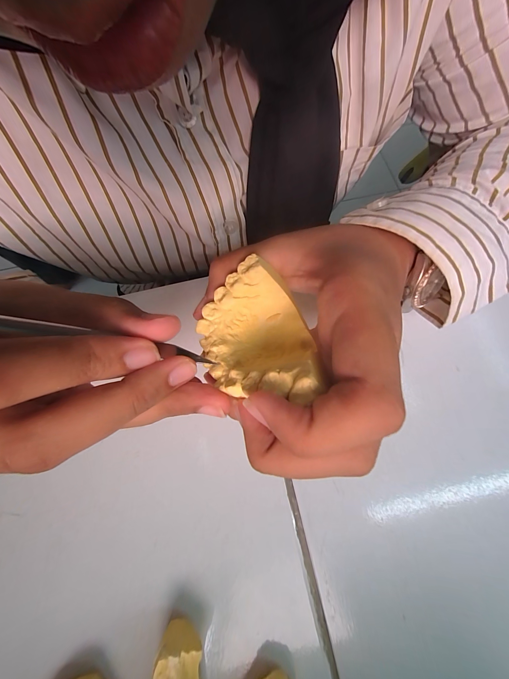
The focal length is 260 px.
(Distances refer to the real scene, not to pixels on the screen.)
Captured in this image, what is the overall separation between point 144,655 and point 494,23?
0.41 metres

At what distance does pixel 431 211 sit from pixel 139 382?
0.15 metres

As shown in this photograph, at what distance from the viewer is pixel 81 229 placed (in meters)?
0.18

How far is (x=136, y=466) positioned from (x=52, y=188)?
20.5 cm

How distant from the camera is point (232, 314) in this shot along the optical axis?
0.11m

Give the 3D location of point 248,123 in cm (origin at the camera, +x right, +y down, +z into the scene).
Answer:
(-0.4, -14.2, 16.7)

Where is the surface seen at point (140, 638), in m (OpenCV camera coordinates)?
(-0.068, 0.177, 0.151)

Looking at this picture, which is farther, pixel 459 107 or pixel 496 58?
pixel 459 107

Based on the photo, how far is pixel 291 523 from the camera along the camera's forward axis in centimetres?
22.2

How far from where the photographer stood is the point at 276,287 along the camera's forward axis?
10.6 cm

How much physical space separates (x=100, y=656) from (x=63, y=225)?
0.841 feet

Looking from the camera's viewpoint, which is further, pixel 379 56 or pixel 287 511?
pixel 287 511

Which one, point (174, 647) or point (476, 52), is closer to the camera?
point (174, 647)

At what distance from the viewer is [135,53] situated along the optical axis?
66 millimetres

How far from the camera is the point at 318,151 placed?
17.5 centimetres

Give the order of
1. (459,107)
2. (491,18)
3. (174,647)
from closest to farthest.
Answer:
(174,647), (491,18), (459,107)

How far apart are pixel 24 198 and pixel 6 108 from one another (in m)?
0.04

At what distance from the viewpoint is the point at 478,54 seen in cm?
15.8

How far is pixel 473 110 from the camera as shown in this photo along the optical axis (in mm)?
181

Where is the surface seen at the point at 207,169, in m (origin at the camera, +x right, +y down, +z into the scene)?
(-0.030, -0.109, 0.164)

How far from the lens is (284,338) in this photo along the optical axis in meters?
0.11

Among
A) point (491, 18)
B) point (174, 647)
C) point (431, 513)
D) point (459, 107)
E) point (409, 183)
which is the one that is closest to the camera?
point (174, 647)
